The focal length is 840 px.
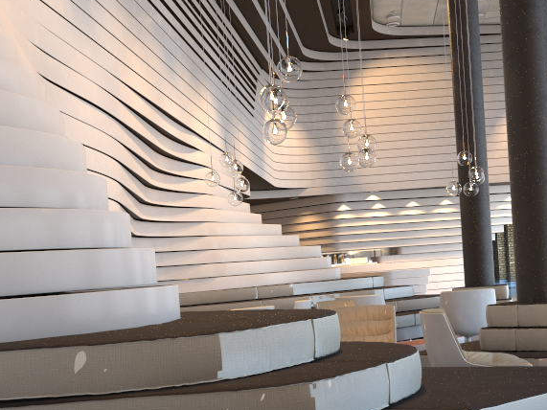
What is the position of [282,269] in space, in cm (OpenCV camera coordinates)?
(12, 92, 1202)

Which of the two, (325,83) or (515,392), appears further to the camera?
(325,83)

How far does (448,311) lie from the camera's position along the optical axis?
8.95 m

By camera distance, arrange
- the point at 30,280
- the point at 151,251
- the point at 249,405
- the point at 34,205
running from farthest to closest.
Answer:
the point at 151,251
the point at 34,205
the point at 30,280
the point at 249,405

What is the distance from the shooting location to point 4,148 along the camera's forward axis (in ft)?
11.6

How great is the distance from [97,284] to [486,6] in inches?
629

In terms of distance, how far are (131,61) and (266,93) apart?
9.40ft

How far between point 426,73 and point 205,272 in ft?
33.6

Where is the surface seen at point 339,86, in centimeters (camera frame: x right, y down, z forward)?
(144, -257, 1923)

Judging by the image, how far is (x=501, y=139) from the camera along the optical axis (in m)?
19.5

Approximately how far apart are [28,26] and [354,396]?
3.68 m

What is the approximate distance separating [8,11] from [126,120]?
8.43 ft

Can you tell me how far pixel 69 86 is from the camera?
622 cm

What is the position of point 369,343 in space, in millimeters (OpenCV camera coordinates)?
(450, 650, 3953)

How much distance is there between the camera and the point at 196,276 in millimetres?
10815

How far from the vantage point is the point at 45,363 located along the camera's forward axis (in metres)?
2.72

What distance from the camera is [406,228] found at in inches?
790

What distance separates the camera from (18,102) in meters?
3.78

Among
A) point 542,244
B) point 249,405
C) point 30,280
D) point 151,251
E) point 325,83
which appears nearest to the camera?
point 249,405

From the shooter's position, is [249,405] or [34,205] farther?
[34,205]

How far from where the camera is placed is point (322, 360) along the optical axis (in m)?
3.37

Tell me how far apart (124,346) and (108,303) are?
634 mm

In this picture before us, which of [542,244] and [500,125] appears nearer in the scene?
[542,244]
